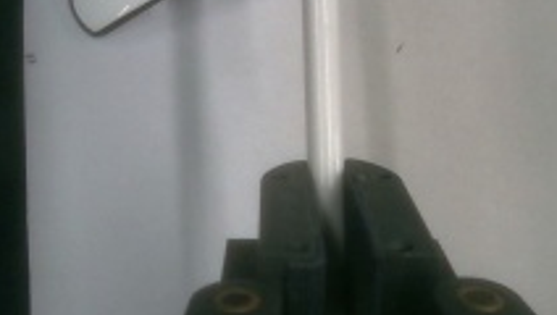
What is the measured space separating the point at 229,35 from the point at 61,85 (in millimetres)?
49

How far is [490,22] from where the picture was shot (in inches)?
7.27

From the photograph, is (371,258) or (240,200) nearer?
(371,258)

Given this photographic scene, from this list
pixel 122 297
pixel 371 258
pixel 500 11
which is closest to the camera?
pixel 371 258

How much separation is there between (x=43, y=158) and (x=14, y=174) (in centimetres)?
1.0

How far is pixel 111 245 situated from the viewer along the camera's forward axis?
153 millimetres

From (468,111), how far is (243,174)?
7.4 cm

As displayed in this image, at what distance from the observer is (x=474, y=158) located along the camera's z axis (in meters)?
0.176

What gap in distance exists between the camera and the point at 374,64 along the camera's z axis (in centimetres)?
17.5

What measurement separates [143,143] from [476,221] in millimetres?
102

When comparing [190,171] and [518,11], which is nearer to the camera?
[190,171]

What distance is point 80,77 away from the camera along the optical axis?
0.518 feet

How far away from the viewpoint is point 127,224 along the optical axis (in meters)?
0.154

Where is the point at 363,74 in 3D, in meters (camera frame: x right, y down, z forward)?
(0.026, -0.025, 0.174)

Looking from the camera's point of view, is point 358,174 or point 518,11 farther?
point 518,11

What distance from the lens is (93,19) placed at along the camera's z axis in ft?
0.510

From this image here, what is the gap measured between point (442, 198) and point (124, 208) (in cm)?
9.3

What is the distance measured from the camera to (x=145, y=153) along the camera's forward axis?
0.158 m

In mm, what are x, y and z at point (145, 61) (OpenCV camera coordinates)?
(-37, -27, 162)

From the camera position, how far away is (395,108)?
0.571 ft

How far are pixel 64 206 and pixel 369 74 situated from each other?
95 millimetres

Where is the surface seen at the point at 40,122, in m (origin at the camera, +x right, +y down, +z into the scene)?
(-0.064, -0.010, 0.154)

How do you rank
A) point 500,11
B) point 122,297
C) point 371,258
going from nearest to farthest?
point 371,258 → point 122,297 → point 500,11
